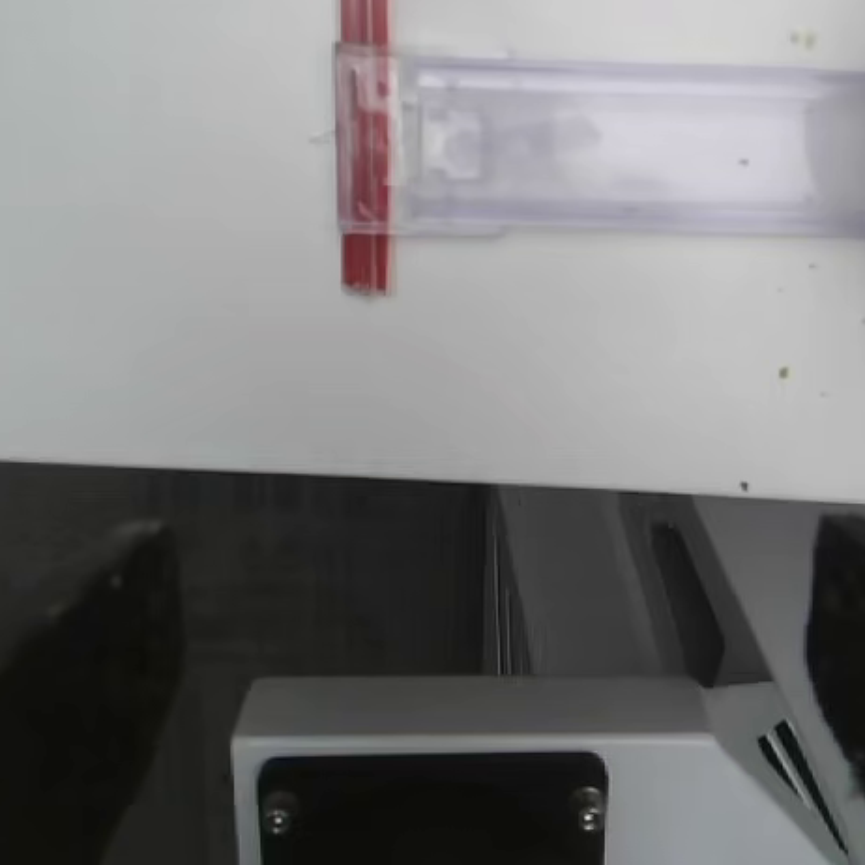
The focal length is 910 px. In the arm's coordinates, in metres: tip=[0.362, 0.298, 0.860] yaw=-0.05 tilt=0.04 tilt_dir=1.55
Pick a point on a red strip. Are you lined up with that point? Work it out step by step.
Red strip: pixel (364, 126)
Spot straight below the gripper: (491, 354)
Gap right in the image ≈ -0.028 m
Gap up in the image ≈ 0.052 m
Image right, in the arm's axes = (cos(yaw), sin(yaw)) = (cos(-0.05), sin(-0.05)) = (0.999, -0.050)
Image up, in the arm's axes = (-sin(yaw), cos(yaw)) = (0.050, 0.999)
Move = gap right · image right + gap up · image up = -0.028 · (0.999, -0.050) + 0.052 · (0.050, 0.999) = (-0.025, 0.053) m
Goal = tip + move = (0.362, 0.298) + (-0.025, 0.053) = (0.337, 0.351) m
Distance to move = √((-0.025)² + 0.053²) = 0.059 m
Lined up (within 0.02 m)? 0.059 ≥ 0.02, so no
